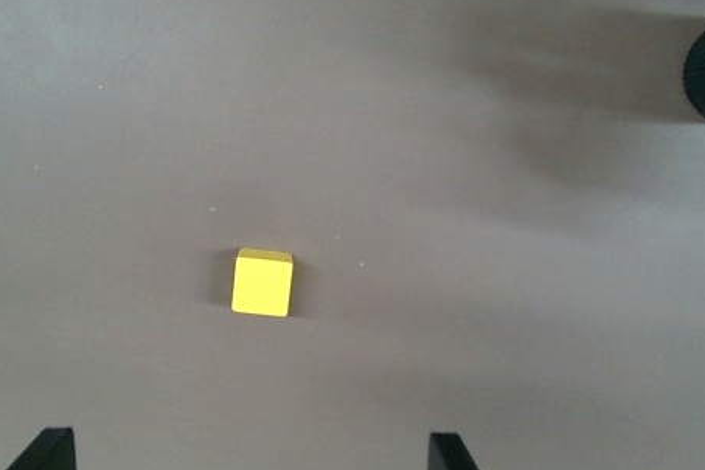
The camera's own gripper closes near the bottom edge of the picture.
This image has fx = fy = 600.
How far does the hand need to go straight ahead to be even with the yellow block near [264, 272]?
The fingertips would draw even with the yellow block near [264, 272] after a forward move of 14.3 in.

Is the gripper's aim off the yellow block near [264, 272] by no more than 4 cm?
yes

